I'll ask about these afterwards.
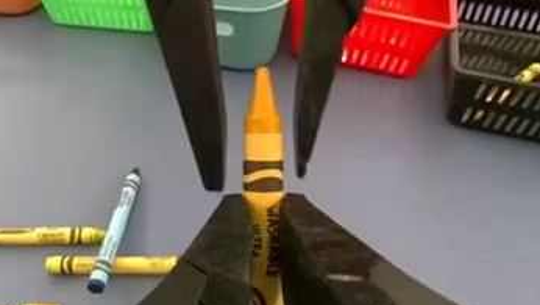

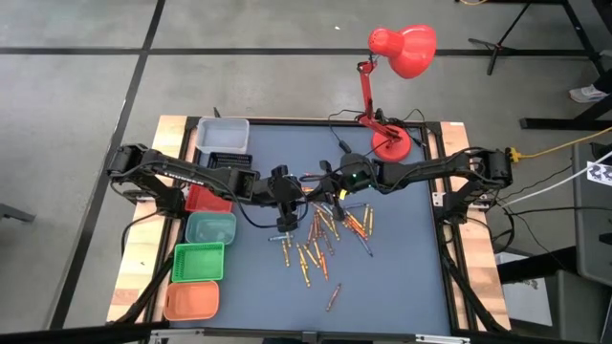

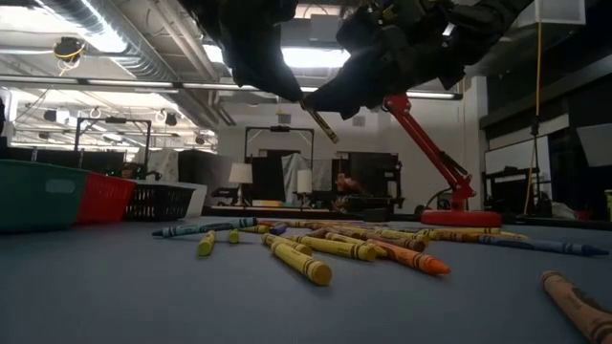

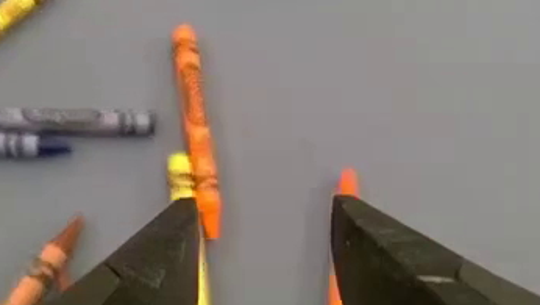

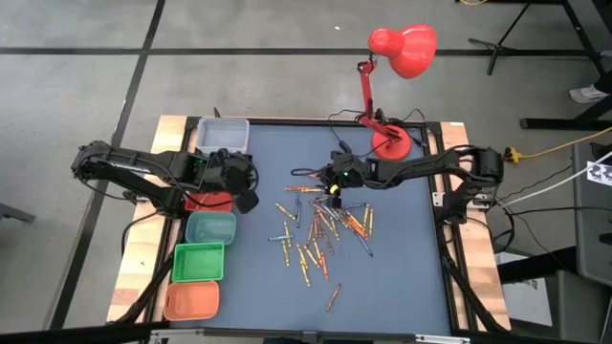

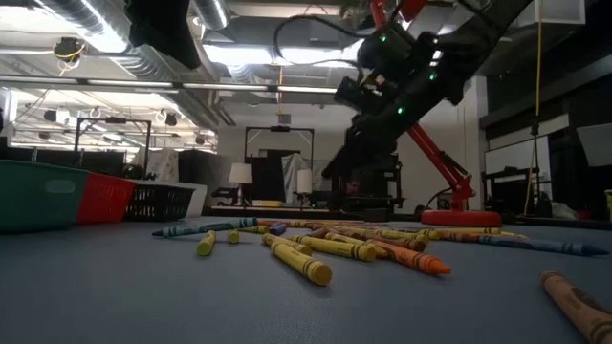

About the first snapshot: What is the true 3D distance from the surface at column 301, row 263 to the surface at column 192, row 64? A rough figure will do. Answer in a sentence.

The distance of the surface at column 301, row 263 from the surface at column 192, row 64 is about 2 inches.

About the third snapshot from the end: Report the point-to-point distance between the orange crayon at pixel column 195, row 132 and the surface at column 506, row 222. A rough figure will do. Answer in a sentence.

The real-world distance between the orange crayon at pixel column 195, row 132 and the surface at column 506, row 222 is approximately 5 inches.

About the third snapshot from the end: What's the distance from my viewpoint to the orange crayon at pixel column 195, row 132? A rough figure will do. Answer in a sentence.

The photo places the orange crayon at pixel column 195, row 132 at a depth of 8 inches.

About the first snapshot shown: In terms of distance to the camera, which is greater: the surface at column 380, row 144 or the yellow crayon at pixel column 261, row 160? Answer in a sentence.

Of the surface at column 380, row 144 and the yellow crayon at pixel column 261, row 160, the more distant from the viewpoint is the surface at column 380, row 144.

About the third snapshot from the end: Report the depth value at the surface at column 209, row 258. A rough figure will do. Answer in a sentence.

The z-distance from the camera to the surface at column 209, row 258 is 7 inches.

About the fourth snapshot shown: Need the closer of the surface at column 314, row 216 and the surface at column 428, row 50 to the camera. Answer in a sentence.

Comparing how far the surface at column 314, row 216 and the surface at column 428, row 50 are from the camera, the nearer is the surface at column 314, row 216.

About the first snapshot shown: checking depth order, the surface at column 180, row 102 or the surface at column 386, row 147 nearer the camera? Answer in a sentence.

Of the two, the surface at column 180, row 102 and the surface at column 386, row 147, the one nearest the camera is the surface at column 180, row 102.

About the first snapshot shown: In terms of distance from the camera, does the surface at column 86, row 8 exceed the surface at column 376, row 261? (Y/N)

Y.

